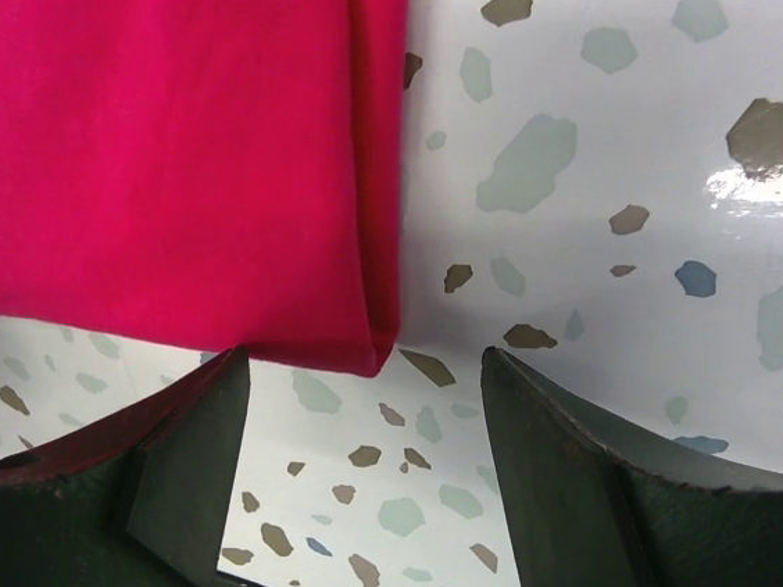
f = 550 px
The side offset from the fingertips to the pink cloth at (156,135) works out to 0.052 m to the left.
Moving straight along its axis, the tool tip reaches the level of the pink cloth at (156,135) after 0.036 m.
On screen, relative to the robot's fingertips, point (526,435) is lower.
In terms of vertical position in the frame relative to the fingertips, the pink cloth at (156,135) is further up.
